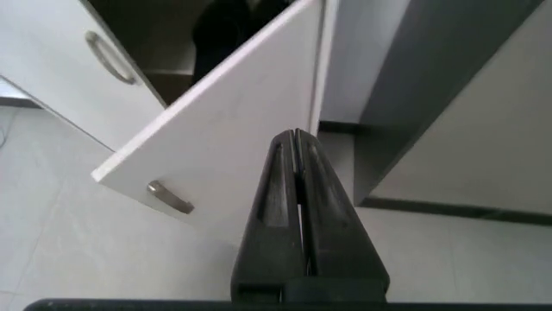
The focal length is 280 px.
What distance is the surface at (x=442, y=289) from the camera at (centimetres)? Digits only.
94.5

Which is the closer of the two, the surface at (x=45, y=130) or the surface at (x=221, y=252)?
surface at (x=221, y=252)

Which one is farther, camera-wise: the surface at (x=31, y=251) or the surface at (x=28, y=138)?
surface at (x=28, y=138)

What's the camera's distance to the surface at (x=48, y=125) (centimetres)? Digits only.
121.5

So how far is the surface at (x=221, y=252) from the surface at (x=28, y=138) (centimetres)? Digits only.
97.9

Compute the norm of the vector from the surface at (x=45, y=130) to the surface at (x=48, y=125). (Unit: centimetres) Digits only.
2.3

